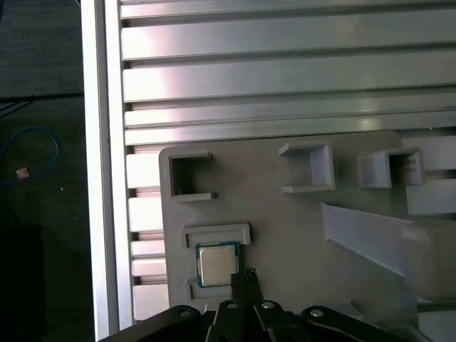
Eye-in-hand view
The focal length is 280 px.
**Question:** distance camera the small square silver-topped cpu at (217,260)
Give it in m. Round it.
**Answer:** Approximately 0.23m.

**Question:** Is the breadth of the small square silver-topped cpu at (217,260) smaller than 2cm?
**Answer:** No.

